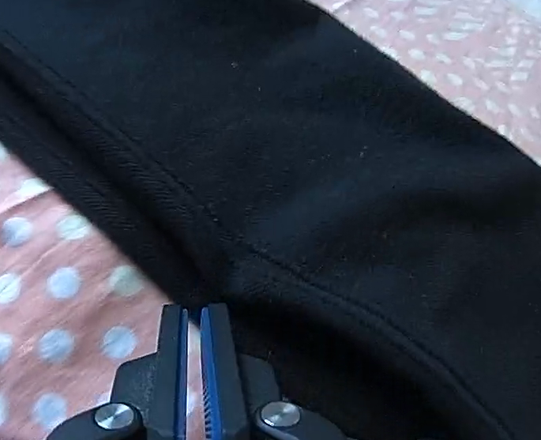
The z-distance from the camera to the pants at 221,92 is 7.0 inches.
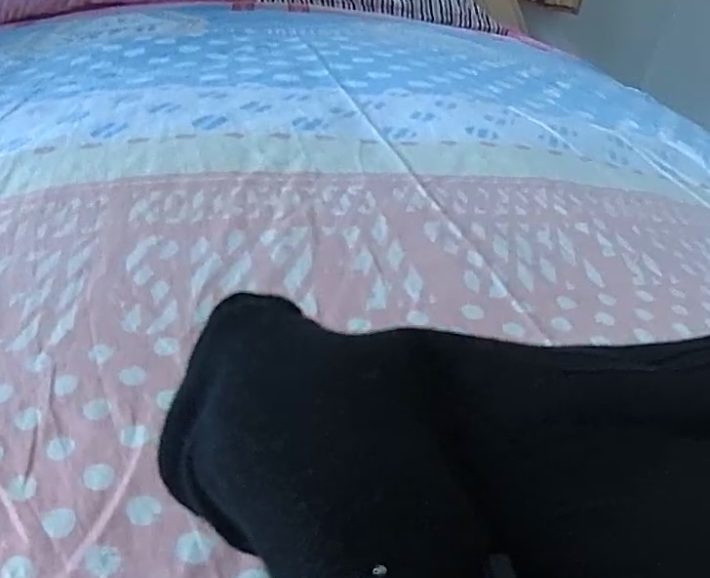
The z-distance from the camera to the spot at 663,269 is 12.4 inches.
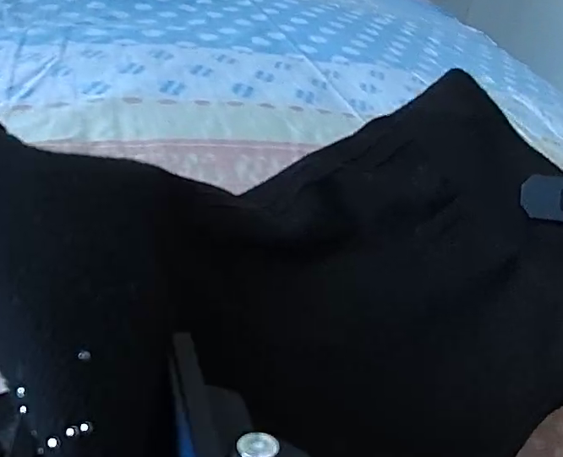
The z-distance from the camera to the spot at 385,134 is 9.0 inches.
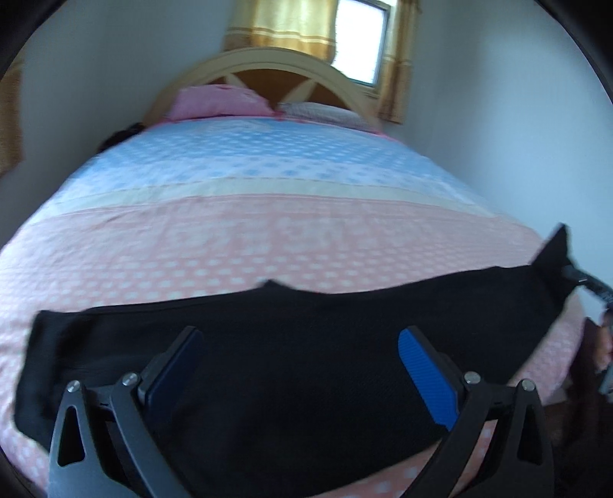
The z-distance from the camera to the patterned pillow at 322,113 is 52.2 inches.
